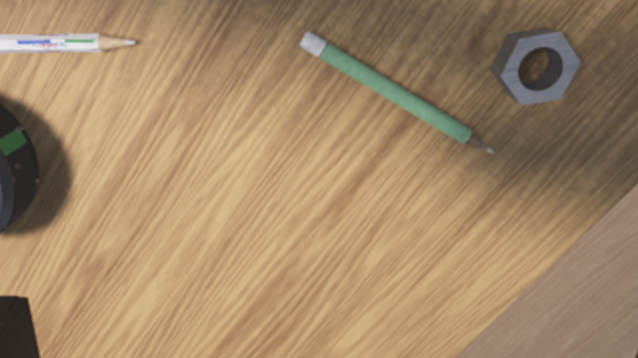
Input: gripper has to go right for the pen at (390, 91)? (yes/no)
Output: Yes
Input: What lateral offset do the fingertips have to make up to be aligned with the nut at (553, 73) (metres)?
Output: 0.119 m right to line up with the nut at (553, 73).
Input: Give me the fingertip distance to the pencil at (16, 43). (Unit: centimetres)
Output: 24.2 cm in a straight line.
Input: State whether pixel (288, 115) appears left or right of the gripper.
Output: It's left for pixel (288, 115).
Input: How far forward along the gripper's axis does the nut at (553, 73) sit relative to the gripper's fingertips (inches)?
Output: The nut at (553, 73) is 7.3 in ahead.
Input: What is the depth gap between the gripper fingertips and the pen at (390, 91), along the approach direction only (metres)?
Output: 0.189 m.
